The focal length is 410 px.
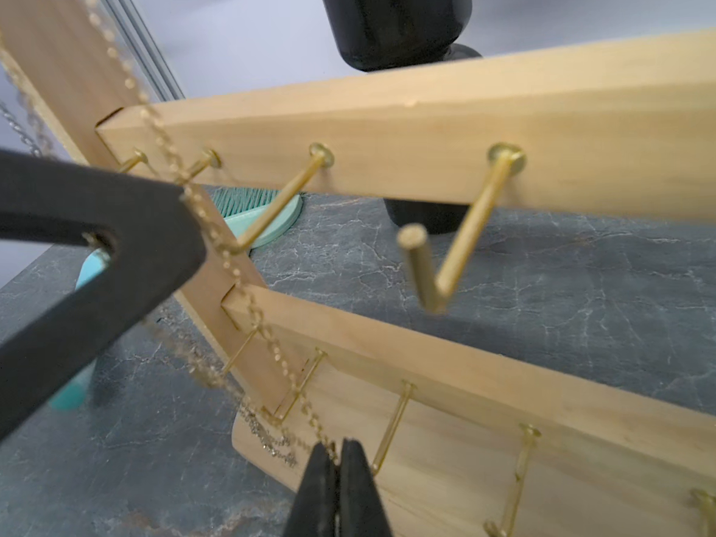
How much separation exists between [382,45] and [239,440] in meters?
0.226

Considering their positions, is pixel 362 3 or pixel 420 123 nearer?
pixel 420 123

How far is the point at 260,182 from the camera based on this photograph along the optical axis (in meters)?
0.102

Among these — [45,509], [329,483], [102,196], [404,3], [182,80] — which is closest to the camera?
[102,196]

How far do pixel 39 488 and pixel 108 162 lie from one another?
0.854 feet

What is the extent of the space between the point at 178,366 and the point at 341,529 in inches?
10.84

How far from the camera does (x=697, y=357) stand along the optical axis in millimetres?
212

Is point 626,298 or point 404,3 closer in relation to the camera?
point 404,3

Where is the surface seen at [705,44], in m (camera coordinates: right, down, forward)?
(0.047, -0.029, 0.057)

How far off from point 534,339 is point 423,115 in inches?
7.91

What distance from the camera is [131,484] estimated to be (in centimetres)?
25.5

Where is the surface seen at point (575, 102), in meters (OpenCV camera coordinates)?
(0.032, -0.023, 0.061)

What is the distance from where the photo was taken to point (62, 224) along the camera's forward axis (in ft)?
0.192

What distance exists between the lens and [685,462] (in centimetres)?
10.6

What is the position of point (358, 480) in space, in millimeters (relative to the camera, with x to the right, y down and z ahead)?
(0, 39, 85)

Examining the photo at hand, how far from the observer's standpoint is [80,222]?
2.34 inches

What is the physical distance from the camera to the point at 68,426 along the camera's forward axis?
30.4cm

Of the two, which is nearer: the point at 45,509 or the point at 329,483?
the point at 329,483

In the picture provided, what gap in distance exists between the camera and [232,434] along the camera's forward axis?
244 mm

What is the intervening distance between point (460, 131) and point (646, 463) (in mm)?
95

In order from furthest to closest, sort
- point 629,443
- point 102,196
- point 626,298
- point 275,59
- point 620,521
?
point 275,59 → point 626,298 → point 620,521 → point 629,443 → point 102,196

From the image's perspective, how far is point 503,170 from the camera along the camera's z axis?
0.233ft

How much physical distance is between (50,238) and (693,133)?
97mm
